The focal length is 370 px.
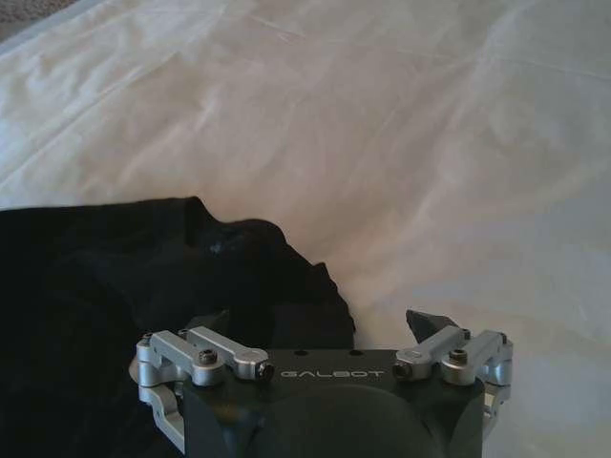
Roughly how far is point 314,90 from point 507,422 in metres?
0.384

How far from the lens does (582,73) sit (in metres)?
0.433

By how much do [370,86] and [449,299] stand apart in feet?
0.929

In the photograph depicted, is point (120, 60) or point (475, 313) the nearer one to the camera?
point (475, 313)

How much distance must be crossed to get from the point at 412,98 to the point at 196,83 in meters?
0.269

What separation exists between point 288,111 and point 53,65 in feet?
1.211

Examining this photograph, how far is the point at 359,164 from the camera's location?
37.8cm

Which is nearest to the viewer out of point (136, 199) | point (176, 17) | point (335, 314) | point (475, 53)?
point (335, 314)

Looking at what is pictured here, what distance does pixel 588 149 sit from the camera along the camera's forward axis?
1.202 ft

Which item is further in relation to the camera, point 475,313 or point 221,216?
point 221,216

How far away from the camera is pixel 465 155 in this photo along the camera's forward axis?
1.233 feet

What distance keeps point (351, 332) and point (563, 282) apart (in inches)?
7.09

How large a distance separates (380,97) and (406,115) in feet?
0.140

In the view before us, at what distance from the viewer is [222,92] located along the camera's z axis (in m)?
0.461

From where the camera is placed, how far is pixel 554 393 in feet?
0.813

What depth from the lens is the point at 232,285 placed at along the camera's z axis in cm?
25.6

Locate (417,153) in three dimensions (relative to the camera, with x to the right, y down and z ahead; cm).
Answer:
(11.8, -7.9, 38.4)

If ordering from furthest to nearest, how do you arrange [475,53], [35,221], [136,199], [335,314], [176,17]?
[176,17] → [475,53] → [136,199] → [35,221] → [335,314]

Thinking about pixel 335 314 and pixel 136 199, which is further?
pixel 136 199

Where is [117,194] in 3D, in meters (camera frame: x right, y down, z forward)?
(-0.187, -0.036, 0.374)

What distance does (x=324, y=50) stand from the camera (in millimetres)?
510

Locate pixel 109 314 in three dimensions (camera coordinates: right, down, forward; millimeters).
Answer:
(-142, 62, 271)

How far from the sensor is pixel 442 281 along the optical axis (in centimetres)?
30.0
